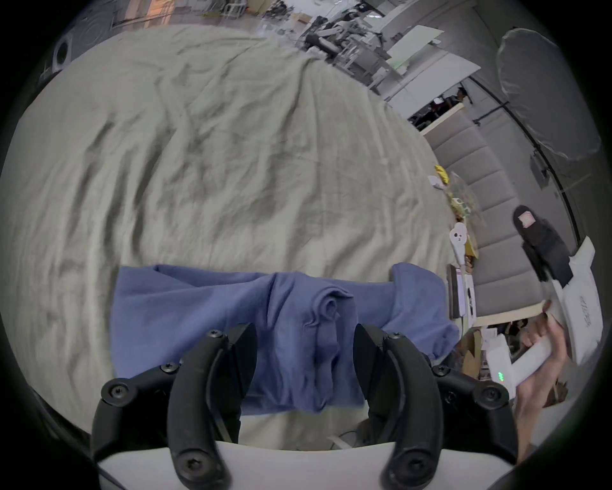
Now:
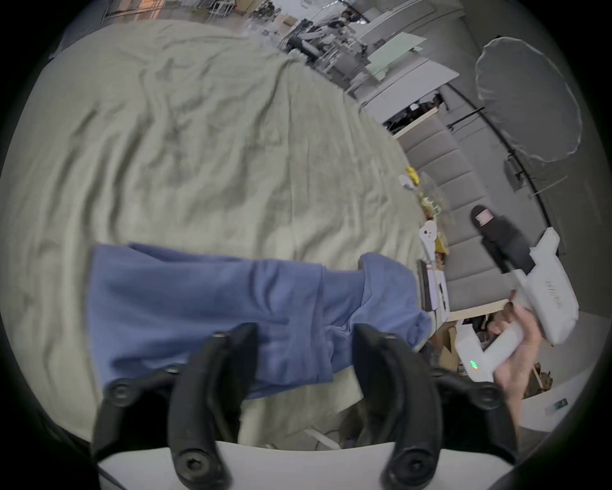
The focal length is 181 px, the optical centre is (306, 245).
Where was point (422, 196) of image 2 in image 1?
[452, 196]
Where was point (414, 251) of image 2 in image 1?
[444, 256]
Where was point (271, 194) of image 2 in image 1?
[301, 204]
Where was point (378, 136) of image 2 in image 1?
[406, 134]
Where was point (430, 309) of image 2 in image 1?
[458, 316]
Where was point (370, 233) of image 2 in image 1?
[401, 239]
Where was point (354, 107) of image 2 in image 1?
[379, 104]
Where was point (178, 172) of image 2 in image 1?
[203, 186]
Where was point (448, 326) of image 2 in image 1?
[473, 330]
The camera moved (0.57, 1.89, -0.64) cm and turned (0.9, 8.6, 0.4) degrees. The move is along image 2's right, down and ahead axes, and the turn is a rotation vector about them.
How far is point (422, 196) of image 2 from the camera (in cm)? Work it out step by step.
Same point in image 1: (452, 196)
Lens distortion: too large to triangulate
Depth by eye ≈ 74.1 cm
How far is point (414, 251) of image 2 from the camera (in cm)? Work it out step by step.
Same point in image 1: (444, 256)
Lens distortion: too large to triangulate
Depth by eye ≈ 50.2 cm
